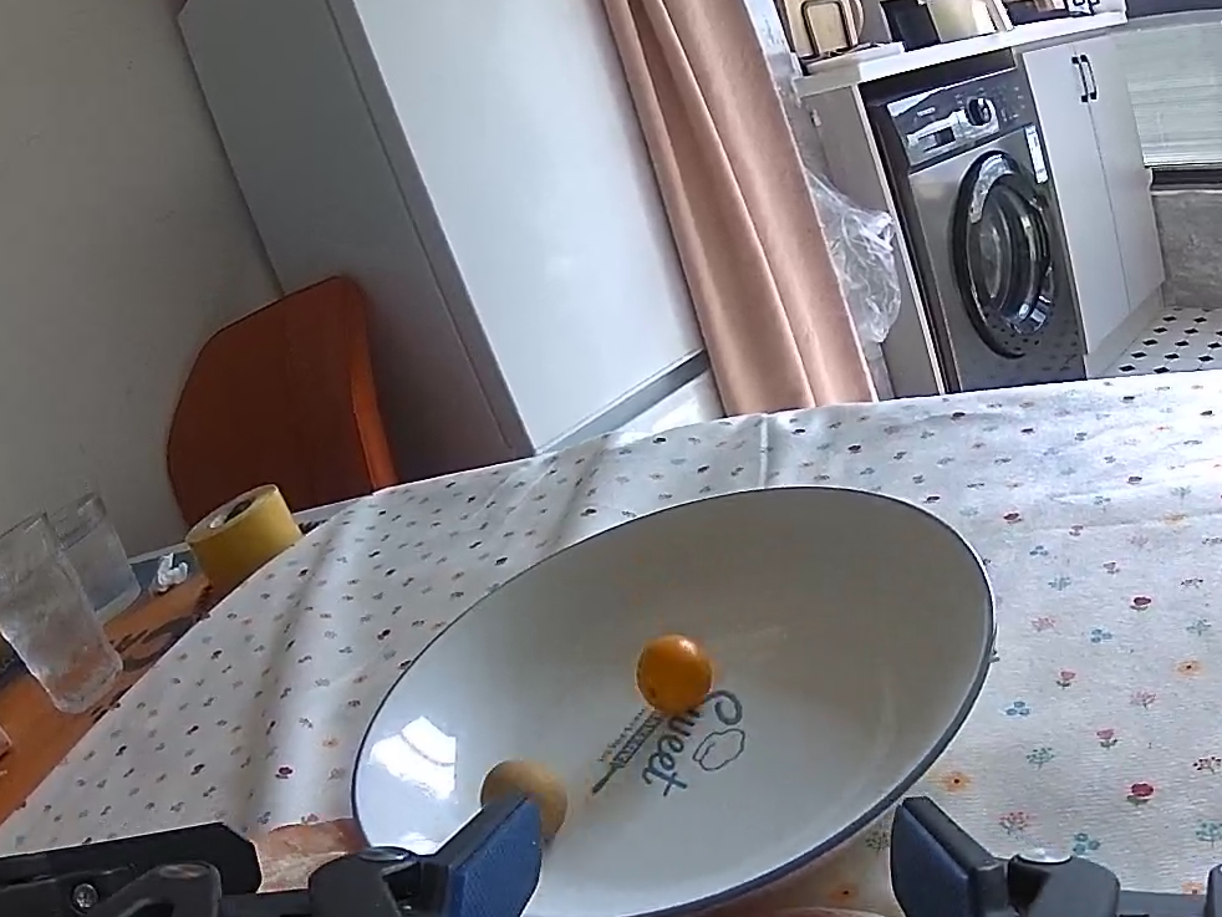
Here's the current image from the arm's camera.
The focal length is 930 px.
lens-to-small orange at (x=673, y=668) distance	30.5 centimeters.
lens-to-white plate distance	31.5 centimeters.
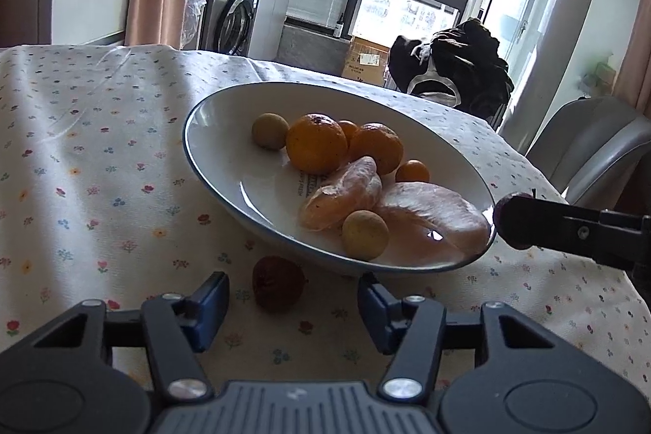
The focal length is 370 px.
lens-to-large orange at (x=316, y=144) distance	24.1 centimeters.
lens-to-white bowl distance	23.3 centimeters.
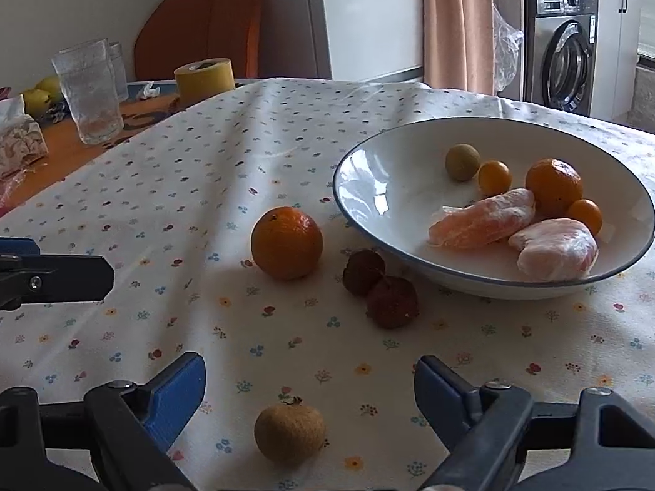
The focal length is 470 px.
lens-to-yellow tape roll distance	58.4 centimeters.
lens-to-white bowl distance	32.1 centimeters.
